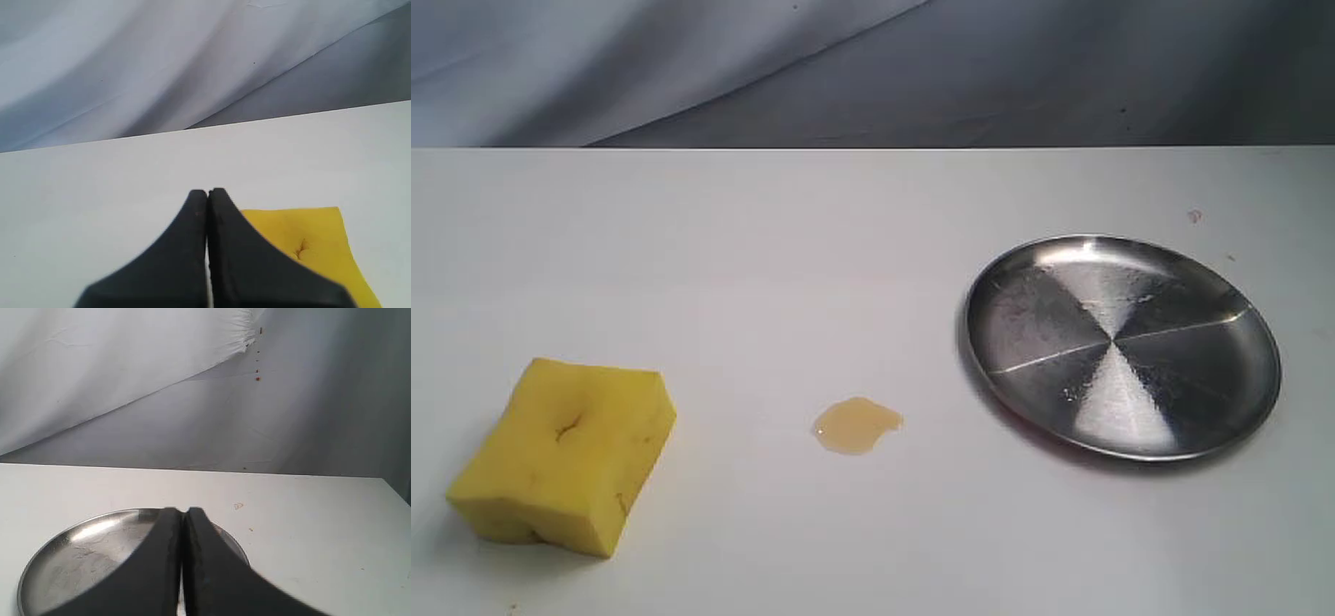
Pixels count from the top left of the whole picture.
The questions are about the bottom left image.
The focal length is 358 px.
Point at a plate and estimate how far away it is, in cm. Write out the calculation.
Pixel: (83, 558)
Edges: (17, 598), (153, 508)
Span in pixels = √((153 - 17)² + (598 - 508)²) = 163 px
True span ≈ 22.1 cm
Distance = focal length · true span / span in pixels = 358 · 22.1 / 163 = 48.5 cm
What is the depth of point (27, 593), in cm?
39.6
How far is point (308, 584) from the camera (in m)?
0.428
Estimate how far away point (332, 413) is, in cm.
86.5
